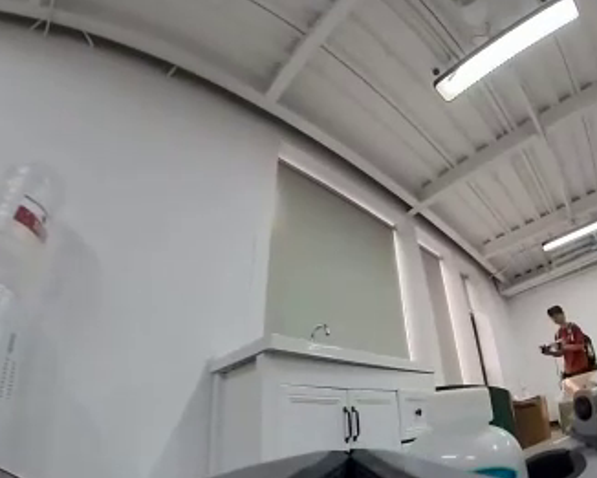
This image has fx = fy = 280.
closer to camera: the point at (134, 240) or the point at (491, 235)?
point at (134, 240)
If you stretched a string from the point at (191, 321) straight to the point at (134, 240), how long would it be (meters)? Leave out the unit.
0.47
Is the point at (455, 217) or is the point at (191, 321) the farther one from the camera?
point at (455, 217)
